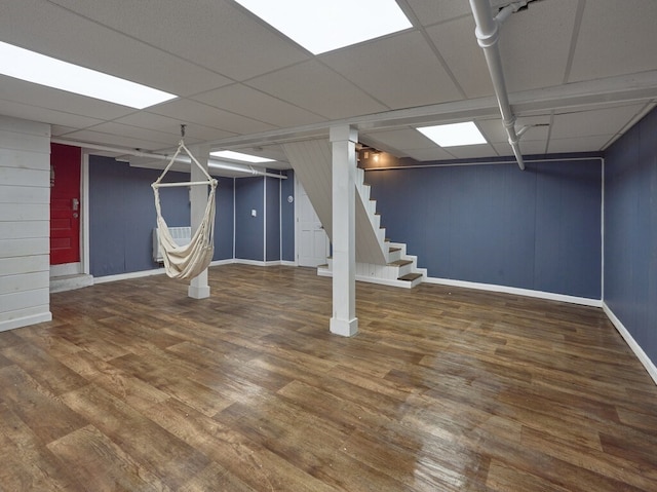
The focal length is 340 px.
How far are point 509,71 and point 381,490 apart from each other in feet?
8.60

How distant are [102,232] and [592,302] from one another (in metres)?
8.21

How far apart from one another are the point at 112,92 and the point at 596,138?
5.17 meters

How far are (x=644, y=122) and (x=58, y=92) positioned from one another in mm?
5165

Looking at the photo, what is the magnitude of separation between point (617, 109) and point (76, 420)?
4744mm

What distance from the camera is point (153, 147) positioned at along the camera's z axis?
5.13m

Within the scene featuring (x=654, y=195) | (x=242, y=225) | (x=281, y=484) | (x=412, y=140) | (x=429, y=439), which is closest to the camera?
(x=281, y=484)

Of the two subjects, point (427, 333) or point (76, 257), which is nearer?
point (427, 333)

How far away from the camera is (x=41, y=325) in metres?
3.90

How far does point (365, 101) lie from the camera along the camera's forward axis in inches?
116

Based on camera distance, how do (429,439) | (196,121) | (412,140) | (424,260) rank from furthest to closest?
(424,260), (412,140), (196,121), (429,439)

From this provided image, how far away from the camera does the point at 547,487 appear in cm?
162

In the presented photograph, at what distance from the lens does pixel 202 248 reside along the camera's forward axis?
12.7ft

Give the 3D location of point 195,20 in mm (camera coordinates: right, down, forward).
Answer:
(-681, -1158, 1749)

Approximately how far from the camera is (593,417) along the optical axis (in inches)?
86.5

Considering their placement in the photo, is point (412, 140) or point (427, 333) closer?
point (427, 333)

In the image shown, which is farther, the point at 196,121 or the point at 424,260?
the point at 424,260

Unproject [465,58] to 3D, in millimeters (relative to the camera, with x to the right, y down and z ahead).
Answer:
(851, -1167, 2119)

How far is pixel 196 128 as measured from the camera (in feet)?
13.1

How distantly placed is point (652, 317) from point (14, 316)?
6.26 m

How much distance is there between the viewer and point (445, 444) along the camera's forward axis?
1.93m

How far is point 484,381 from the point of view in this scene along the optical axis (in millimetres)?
2678

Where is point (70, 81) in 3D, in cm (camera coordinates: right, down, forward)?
(-201, -128, 265)
